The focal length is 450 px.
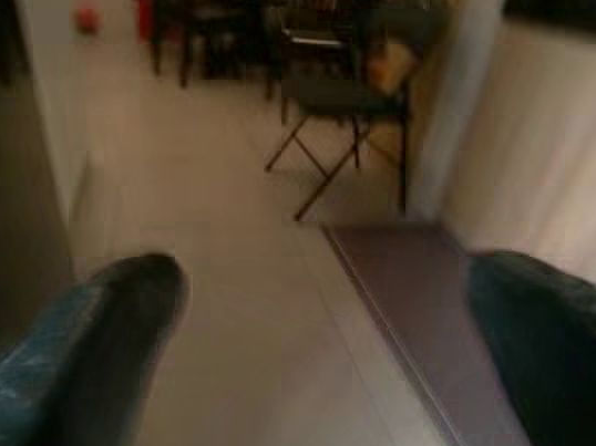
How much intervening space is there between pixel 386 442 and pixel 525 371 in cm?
92.6

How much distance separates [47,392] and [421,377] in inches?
42.89

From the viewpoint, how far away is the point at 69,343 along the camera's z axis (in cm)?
6.1

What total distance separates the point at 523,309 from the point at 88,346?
73 mm

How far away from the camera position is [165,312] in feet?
0.307

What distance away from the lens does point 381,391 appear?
3.281 feet

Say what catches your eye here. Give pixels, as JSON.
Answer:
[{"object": "folding chair", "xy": [342, 102]}, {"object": "dark runner mat", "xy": [403, 304]}]

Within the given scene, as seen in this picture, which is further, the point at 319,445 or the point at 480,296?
the point at 319,445

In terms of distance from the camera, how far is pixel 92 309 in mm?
68

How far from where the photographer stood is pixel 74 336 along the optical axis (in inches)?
2.45

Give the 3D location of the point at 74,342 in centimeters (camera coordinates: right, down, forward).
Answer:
(-3.2, 1.7, 6.1)

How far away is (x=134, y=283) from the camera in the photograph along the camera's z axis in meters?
0.078

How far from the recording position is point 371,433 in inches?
35.73

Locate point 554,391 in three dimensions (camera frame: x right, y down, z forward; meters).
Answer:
(0.042, 0.028, 0.074)

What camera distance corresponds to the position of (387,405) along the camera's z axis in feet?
3.177

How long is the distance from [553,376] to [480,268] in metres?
0.027
